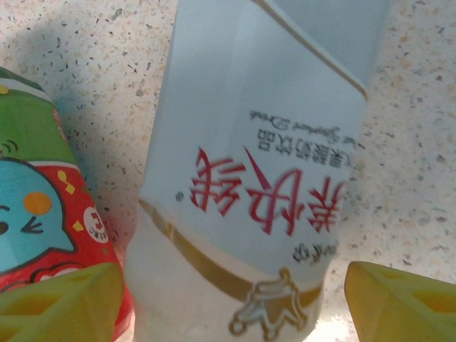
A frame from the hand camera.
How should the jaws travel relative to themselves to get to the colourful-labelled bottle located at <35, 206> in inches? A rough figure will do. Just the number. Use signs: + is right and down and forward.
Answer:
[-3, -1, +1]
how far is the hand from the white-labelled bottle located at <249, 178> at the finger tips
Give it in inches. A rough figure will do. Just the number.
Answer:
2
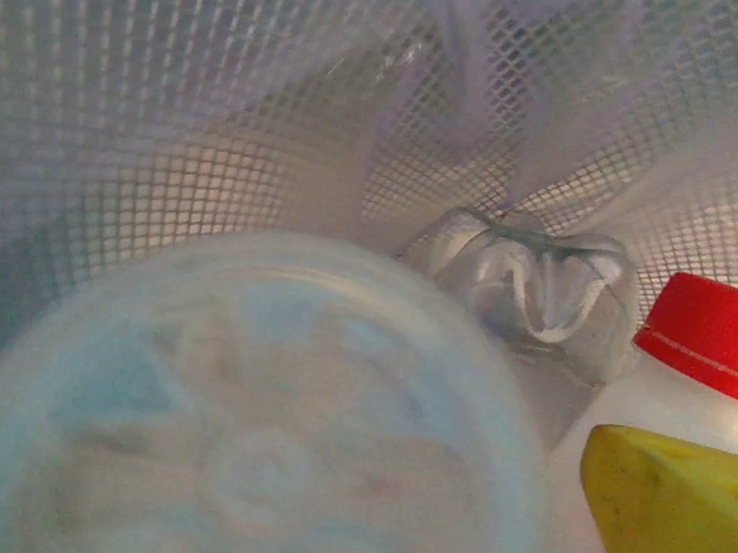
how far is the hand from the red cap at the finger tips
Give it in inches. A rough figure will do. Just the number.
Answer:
3
